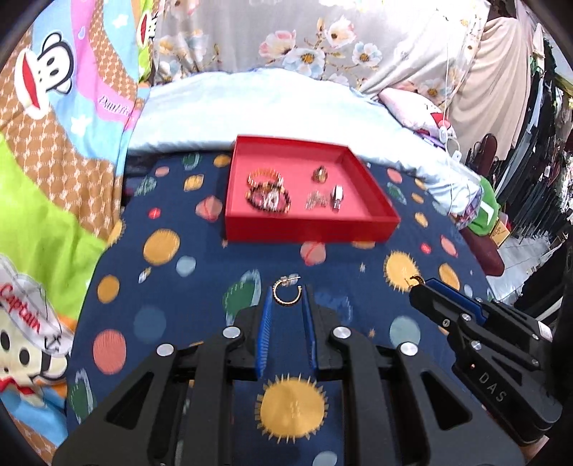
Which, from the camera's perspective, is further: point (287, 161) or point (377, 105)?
point (377, 105)

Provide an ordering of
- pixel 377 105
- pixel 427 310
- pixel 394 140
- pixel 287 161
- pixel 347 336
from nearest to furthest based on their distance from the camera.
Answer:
pixel 347 336 → pixel 427 310 → pixel 287 161 → pixel 394 140 → pixel 377 105

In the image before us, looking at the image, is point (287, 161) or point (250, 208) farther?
point (287, 161)

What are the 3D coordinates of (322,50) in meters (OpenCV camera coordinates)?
(0.187, -0.941, 0.830)

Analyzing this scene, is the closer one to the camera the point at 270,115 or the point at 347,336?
the point at 347,336

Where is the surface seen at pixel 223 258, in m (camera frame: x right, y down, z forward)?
(-0.077, 0.031, 0.260)

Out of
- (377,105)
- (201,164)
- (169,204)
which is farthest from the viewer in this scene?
(377,105)

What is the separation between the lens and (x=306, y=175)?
0.416m

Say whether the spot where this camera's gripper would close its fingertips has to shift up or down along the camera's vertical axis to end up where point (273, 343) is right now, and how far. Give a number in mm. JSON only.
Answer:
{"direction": "down", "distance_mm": 76}

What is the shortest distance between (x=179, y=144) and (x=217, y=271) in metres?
0.298

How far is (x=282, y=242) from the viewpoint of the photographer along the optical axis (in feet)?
0.956

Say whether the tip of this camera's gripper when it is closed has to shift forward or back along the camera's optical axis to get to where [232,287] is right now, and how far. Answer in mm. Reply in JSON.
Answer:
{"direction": "forward", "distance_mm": 106}

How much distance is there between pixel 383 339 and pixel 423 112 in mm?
1092

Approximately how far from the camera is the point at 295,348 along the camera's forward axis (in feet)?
0.658

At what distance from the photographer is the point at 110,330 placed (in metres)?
0.164

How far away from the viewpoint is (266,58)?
87.1 centimetres

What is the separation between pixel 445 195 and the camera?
556 mm

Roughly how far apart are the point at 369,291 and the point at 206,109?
58.4 centimetres

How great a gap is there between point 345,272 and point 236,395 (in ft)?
0.643

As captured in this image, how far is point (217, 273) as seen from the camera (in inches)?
9.66

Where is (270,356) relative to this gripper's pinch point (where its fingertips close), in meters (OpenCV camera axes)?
(-0.015, 0.085, 0.061)

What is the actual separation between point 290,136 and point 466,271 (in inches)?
18.35

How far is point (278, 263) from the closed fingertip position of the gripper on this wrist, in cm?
13.9

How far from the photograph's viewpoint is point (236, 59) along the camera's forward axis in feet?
2.792

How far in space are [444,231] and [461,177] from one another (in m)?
0.426

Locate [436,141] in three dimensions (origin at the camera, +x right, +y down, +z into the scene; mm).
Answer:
(787, -483, 885)

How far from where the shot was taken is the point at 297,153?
444mm
